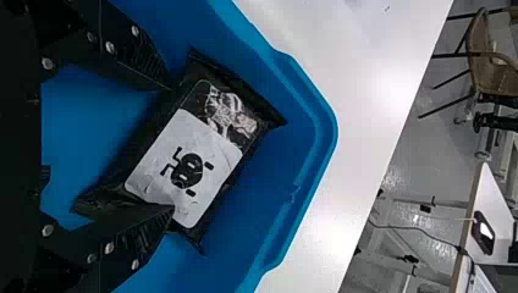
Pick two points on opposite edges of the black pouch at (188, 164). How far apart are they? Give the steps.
True span ≈ 7.7 cm
Opposite edges: (135, 130), (227, 189)
Span in the image = √((227 - 135)² + (189 - 130)²) = 109 px
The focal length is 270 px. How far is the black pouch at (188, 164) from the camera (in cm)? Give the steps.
Depth = focal length · true span / span in the image = 270 · 7.7 / 109 = 19.1 cm
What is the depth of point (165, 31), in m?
0.185
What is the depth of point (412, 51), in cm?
43.7
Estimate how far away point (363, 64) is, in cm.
35.6
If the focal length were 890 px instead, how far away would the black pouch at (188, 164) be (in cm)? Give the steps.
Depth = focal length · true span / span in the image = 890 · 7.7 / 109 = 62.9 cm
